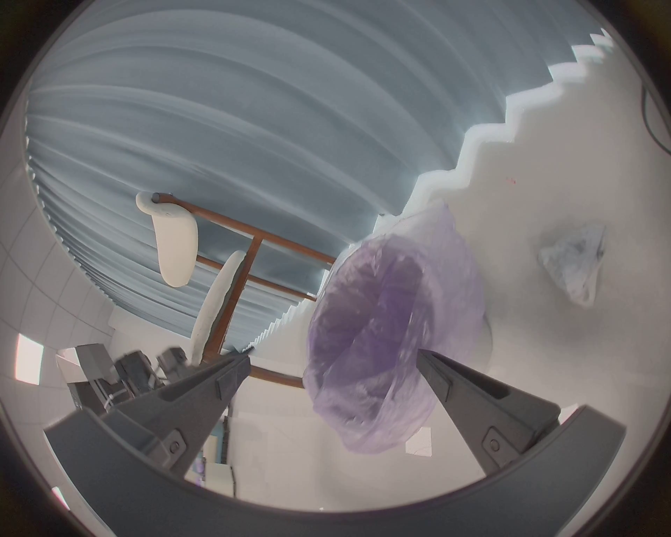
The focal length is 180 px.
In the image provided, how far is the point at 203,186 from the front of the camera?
522 millimetres

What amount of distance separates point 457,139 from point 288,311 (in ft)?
4.111

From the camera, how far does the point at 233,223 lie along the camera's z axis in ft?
1.660

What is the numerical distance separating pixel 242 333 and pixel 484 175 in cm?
238.4

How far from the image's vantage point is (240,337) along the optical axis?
209.6 centimetres

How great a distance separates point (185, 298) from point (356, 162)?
1593mm

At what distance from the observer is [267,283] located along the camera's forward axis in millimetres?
831

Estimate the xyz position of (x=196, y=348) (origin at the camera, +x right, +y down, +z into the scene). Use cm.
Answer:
(-27.5, 15.7, 28.6)

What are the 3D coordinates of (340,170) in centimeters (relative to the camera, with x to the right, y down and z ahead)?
(1.5, -26.5, 44.9)

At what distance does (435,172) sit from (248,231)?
1.991ft

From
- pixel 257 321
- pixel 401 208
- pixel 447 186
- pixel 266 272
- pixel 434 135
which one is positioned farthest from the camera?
pixel 257 321

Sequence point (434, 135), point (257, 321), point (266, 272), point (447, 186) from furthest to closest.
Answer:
point (257, 321) > point (266, 272) > point (447, 186) > point (434, 135)

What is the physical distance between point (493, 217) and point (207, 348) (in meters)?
0.673

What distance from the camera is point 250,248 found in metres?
0.550

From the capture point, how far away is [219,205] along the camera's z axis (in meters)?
0.571

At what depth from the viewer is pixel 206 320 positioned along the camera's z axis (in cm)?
31.9

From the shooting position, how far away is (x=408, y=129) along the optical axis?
0.357m

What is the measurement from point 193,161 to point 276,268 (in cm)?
53.1

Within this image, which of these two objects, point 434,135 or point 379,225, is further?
point 379,225

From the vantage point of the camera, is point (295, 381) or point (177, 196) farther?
point (177, 196)

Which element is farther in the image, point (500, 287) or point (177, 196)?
point (177, 196)

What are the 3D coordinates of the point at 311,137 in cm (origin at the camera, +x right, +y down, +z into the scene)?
(-6.1, -33.8, 39.9)

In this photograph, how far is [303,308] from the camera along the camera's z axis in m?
0.999
